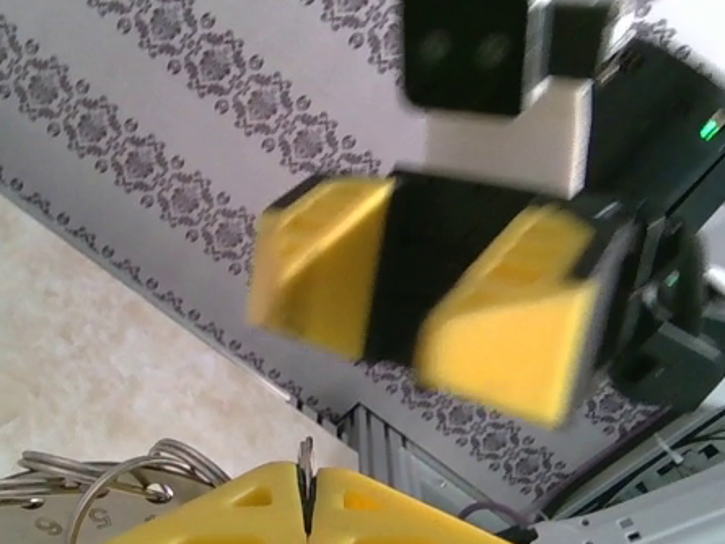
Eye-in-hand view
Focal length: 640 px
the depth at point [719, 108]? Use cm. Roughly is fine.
25 cm.
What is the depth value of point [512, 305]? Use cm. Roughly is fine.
14 cm.
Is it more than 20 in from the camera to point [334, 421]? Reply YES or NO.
YES.
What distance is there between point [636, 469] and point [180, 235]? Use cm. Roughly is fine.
59 cm.
